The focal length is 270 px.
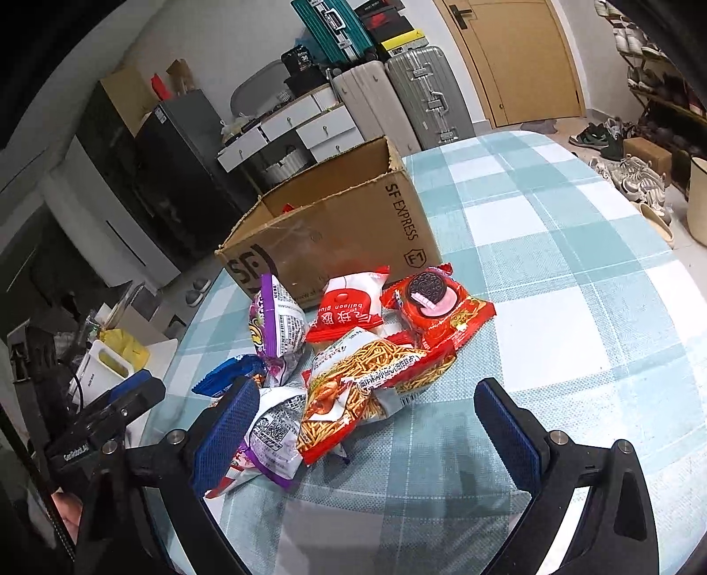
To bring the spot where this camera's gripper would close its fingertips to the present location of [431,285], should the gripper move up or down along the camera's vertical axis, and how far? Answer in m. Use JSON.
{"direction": "up", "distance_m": 0.052}

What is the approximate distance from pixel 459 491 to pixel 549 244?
0.751ft

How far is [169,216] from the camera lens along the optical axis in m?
2.067

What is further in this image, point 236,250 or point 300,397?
point 236,250

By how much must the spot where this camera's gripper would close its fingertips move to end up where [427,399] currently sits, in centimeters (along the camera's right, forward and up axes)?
(4.2, 5.1, -2.9)

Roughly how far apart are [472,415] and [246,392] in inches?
5.46

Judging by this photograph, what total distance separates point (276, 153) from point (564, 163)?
2005mm

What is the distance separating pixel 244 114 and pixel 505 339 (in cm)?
246.6

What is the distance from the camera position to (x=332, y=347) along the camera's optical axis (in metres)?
0.168

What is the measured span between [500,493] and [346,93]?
1897mm

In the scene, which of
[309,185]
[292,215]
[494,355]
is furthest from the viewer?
[309,185]

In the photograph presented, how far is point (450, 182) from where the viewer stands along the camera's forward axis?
36.4 cm

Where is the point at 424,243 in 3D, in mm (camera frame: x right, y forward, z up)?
(51, 229, 54)

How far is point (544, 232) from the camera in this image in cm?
22.9

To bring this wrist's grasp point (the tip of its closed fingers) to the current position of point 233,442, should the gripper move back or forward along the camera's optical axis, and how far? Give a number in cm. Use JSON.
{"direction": "back", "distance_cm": 5.2}

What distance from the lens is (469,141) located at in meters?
0.456

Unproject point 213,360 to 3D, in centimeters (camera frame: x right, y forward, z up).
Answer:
(-22.2, 34.2, -7.9)

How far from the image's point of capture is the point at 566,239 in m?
0.210

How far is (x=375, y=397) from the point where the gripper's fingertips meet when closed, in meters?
0.015

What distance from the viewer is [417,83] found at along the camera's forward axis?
1.217 m

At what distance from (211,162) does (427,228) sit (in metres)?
2.217

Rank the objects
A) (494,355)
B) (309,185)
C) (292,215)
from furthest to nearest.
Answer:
(309,185)
(292,215)
(494,355)

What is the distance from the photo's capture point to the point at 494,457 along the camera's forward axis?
0.134m

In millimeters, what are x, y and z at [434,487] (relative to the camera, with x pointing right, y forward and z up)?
(42, 137, -113)

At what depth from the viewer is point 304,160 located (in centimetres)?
178.6

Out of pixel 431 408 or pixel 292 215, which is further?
pixel 292 215

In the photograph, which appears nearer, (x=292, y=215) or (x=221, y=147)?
(x=292, y=215)
